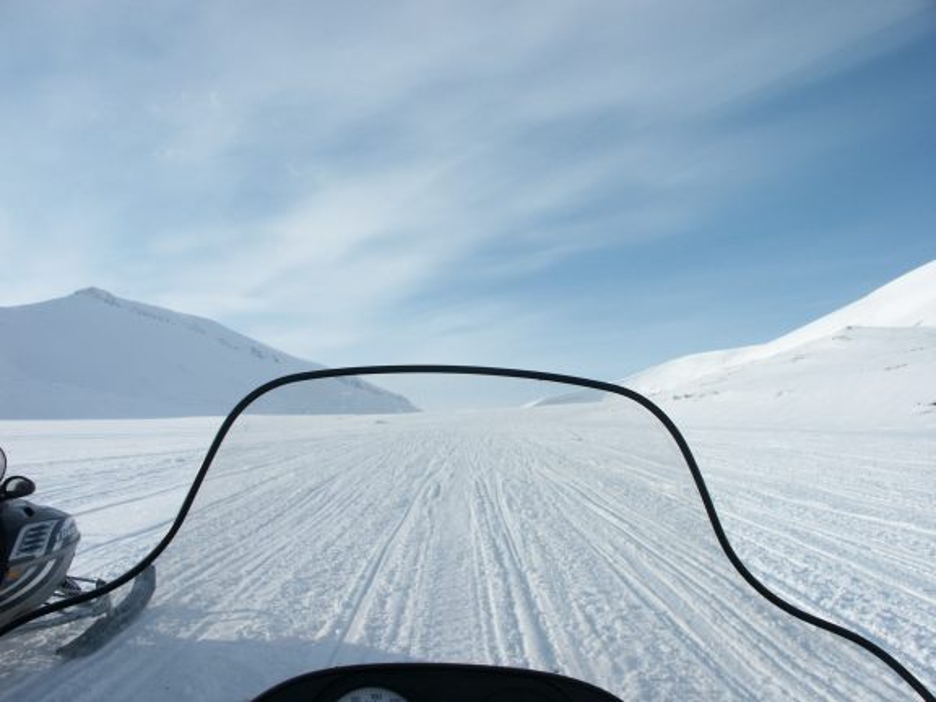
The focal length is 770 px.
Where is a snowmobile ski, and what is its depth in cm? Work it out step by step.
Location: (114, 618)
Edge pixels: (64, 657), (155, 579)
Size in pixels = √((155 - 64)² + (657 - 579)²) = 120 px
Physical size ≈ 75.0 cm
Depth = focal length × physical size / size in pixels = 770 × 75.0 / 120 = 481.2 cm
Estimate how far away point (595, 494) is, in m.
4.963
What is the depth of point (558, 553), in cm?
498.3
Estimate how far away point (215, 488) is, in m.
4.848
